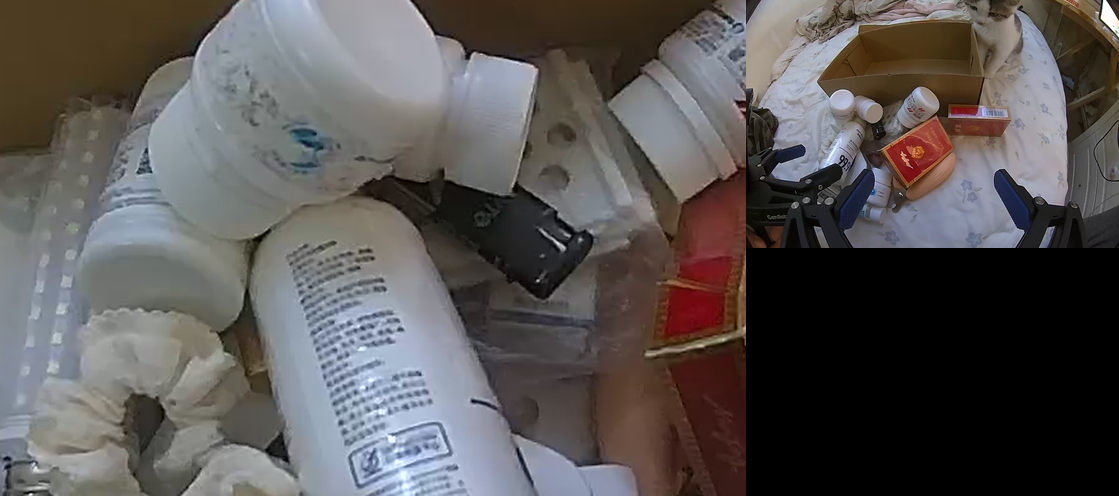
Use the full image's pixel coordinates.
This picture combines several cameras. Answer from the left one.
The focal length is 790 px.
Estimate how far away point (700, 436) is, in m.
0.164
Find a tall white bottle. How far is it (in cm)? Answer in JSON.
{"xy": [404, 444], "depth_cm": 12.3}
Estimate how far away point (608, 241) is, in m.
0.180
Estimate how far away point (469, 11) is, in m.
0.180
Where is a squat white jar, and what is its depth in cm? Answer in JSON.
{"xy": [294, 102], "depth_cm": 12.1}
